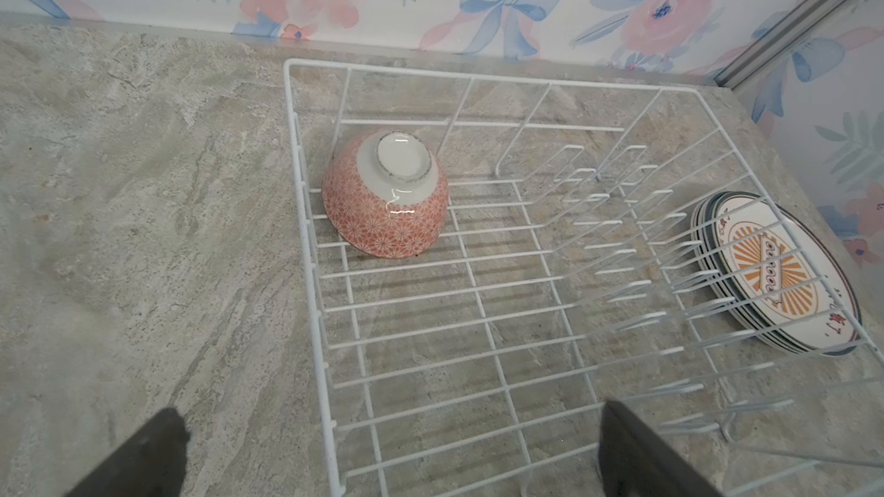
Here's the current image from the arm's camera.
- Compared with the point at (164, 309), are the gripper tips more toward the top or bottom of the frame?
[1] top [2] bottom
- 2
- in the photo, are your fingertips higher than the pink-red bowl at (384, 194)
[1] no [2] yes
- 1
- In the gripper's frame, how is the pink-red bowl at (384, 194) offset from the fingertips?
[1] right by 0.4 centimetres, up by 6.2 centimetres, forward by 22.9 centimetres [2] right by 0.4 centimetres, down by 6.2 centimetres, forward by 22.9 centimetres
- 2
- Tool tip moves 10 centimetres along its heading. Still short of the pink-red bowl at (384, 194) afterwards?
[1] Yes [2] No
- 1
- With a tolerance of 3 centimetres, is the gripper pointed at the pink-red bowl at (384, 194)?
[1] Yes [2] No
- 2
